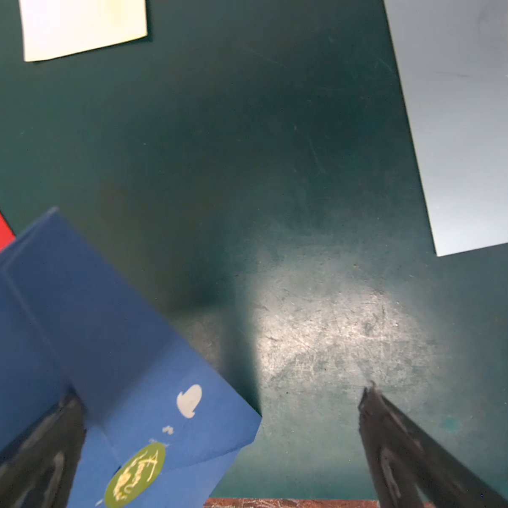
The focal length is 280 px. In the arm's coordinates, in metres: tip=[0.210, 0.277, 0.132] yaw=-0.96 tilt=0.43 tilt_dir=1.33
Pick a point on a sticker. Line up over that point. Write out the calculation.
Sticker: pixel (136, 474)
Where the gripper would land: (264, 298)
Offset right in the picture ≈ -0.042 m
Offset up in the picture ≈ -0.050 m
Picture right, in the arm's axes = (cos(yaw), sin(yaw)) = (cos(-0.96), sin(-0.96)) = (0.574, -0.819)
Picture up, in the arm's axes = (-sin(yaw), cos(yaw)) = (0.819, 0.574)
Move = offset right * picture right + offset up * picture up = -0.042 * (0.574, -0.819) + (-0.050) * (0.819, 0.574) = (-0.065, 0.006) m
Target = tip + move = (0.210, 0.277) + (-0.065, 0.006) = (0.145, 0.283) m
Distance to move = sqrt((-0.065)^2 + 0.006^2) = 0.065 m
Lined up before moving (within 0.02 m)? 0.065 >= 0.02, so no
